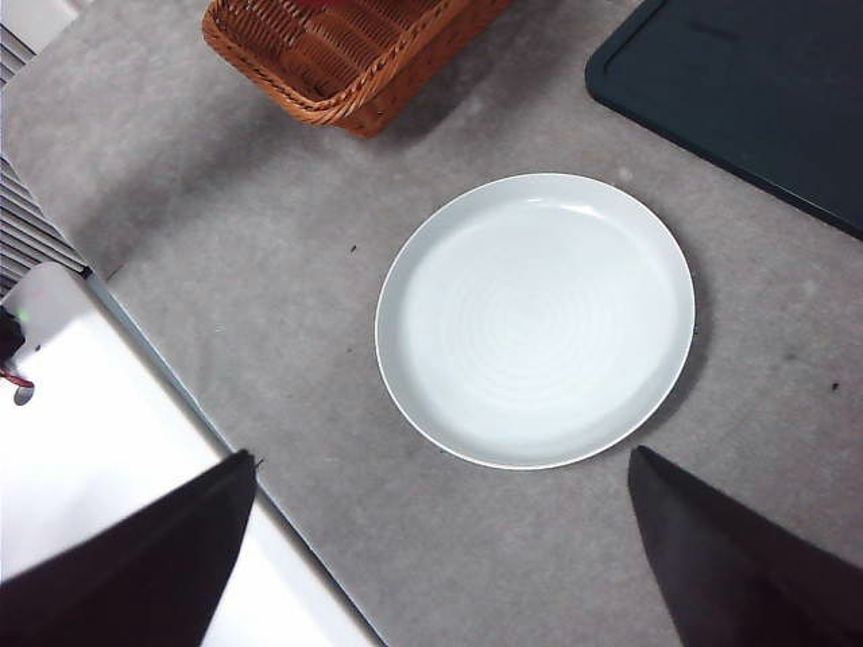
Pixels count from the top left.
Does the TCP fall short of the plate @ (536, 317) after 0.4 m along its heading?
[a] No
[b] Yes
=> a
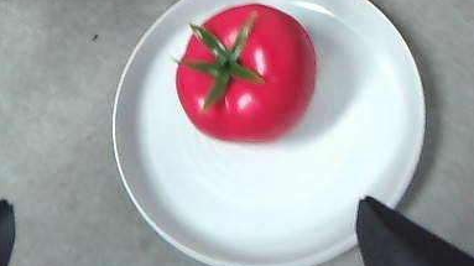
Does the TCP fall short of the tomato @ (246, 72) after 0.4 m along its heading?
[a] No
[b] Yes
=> a
